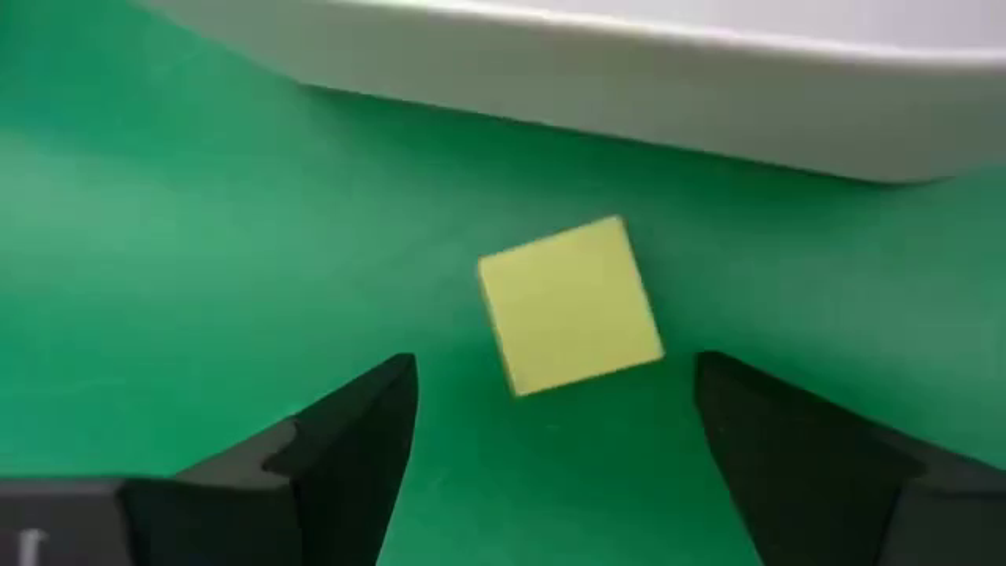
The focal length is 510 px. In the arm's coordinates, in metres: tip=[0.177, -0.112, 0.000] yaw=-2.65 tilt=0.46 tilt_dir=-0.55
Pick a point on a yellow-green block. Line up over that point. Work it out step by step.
Yellow-green block: pixel (574, 324)
Where the gripper would land: (555, 371)
Error right in the image ≈ 0.005 m
Error up in the image ≈ 0.010 m
Image right, in the arm's axes = (cos(yaw), sin(yaw)) = (cos(-2.65), sin(-2.65)) = (-0.882, -0.472)
Image up, in the arm's axes = (-sin(yaw), cos(yaw)) = (0.472, -0.882)
Move = error right × image right + error up × image up = 0.005 × (-0.882, -0.472) + 0.010 × (0.472, -0.882) = (0.000, -0.011) m
Goal = tip + move = (0.177, -0.112) + (0.000, -0.011) = (0.177, -0.123) m
Length of the move = √(0.000² + (-0.011)²) = 0.011 m
Lined up before the move (within 0.02 m)? 0.011 < 0.02, so yes
